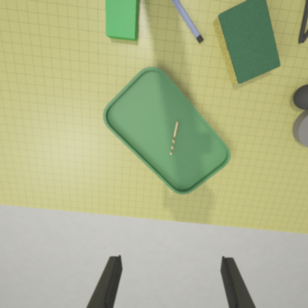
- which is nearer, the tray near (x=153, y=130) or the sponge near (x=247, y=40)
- The sponge is closer to the camera.
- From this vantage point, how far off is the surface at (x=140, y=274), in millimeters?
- The camera is 1761 mm from the surface at (x=140, y=274).
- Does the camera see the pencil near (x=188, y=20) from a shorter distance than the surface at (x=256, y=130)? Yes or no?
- Yes.
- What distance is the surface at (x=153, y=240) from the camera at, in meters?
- The depth is 1.621 m.
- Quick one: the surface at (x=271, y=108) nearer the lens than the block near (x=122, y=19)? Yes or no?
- No.
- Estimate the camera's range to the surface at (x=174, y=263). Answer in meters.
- Looks like 1.693 m.
